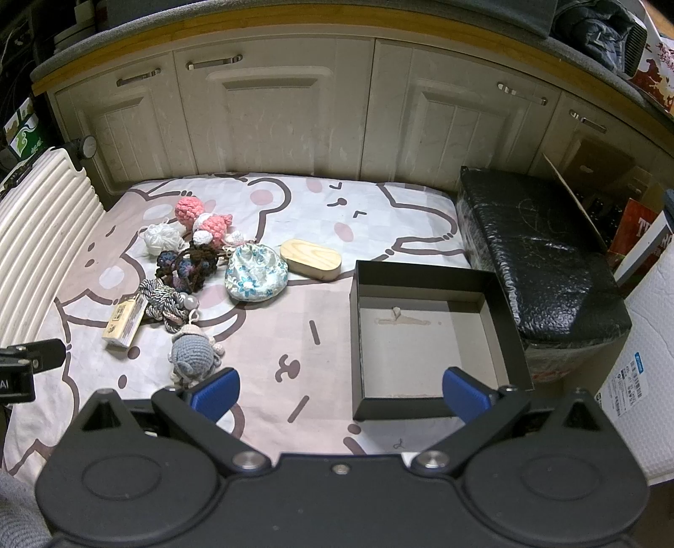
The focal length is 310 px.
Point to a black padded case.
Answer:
[544, 261]

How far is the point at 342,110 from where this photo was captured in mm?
456

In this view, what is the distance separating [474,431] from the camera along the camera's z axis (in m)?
0.064

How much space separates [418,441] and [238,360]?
21.6 centimetres

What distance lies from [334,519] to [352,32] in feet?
1.690

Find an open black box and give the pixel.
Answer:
[430, 337]

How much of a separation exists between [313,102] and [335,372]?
41.0 cm

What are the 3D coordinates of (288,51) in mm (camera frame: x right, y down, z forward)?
(-83, -362, 368)

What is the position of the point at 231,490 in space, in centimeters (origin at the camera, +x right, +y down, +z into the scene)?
(-2.0, 3.5, 4.5)

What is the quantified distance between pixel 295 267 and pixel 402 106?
0.329 metres

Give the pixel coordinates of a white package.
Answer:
(640, 380)

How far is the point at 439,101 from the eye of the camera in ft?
1.425

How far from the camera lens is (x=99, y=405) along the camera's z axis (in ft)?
0.214

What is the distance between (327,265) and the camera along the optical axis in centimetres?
41.0

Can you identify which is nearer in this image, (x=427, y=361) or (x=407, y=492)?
(x=407, y=492)

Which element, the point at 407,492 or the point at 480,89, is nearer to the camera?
the point at 407,492

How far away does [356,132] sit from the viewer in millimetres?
492

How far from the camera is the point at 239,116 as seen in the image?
1.501ft

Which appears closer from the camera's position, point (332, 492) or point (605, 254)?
point (332, 492)

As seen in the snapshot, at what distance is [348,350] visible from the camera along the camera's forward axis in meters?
0.360
